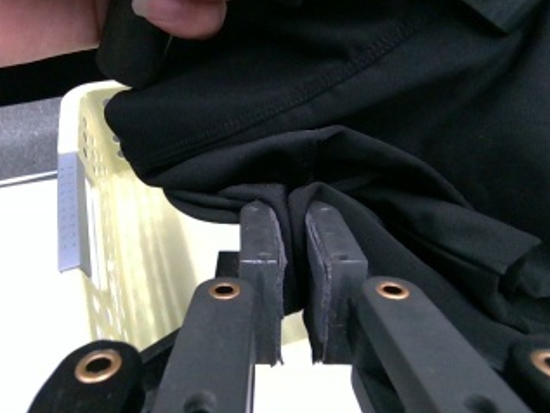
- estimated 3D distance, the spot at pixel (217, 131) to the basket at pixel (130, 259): 181 millimetres
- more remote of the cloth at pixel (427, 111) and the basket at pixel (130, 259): the basket
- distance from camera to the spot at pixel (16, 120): 1250 millimetres
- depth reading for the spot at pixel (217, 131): 112 millimetres
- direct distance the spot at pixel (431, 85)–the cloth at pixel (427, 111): 13 millimetres
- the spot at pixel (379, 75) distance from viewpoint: 109 millimetres
